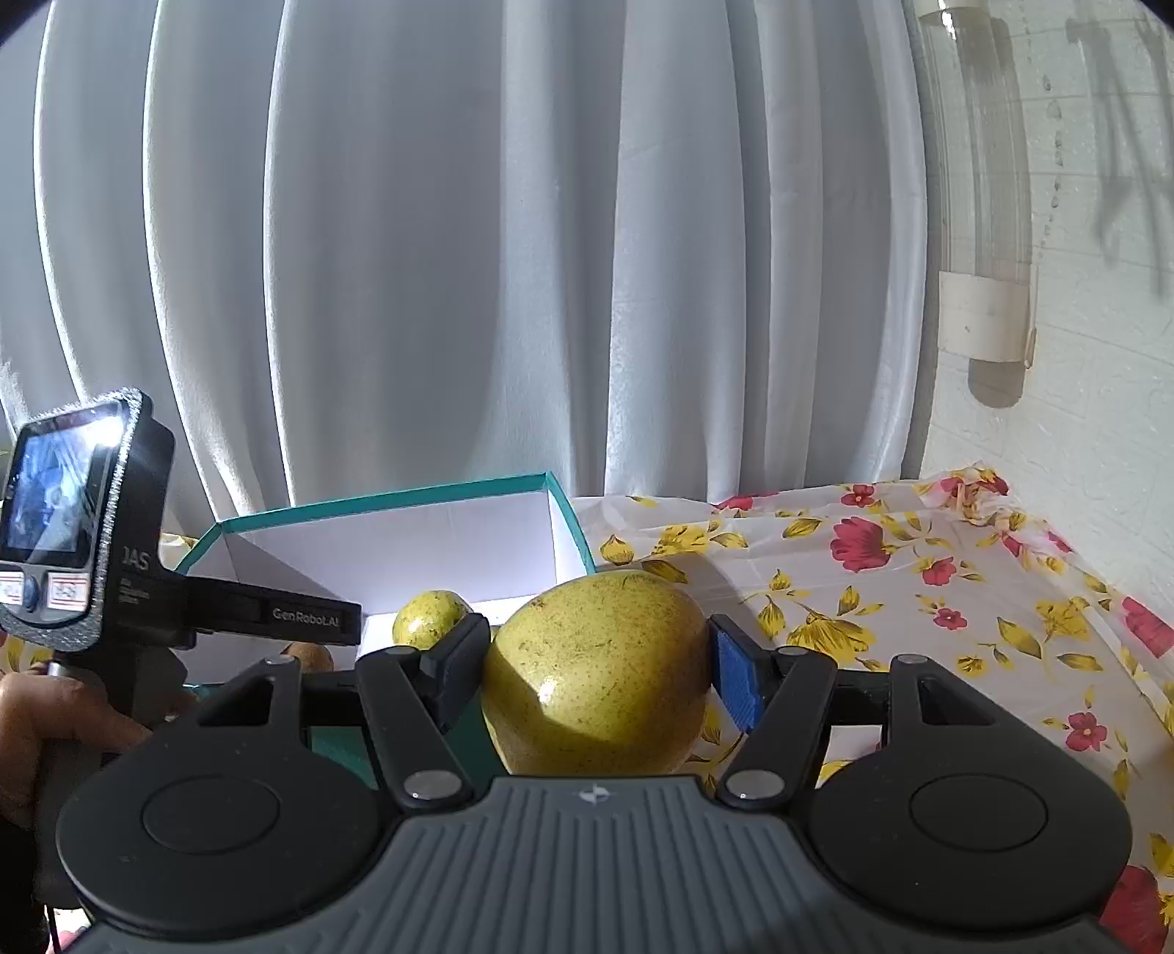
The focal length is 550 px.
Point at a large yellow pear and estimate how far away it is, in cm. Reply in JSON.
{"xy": [596, 674], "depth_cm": 10.8}
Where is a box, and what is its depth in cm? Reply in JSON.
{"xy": [491, 541], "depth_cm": 42.7}
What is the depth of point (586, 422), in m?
0.56
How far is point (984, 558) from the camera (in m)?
0.43
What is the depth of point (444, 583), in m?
0.43
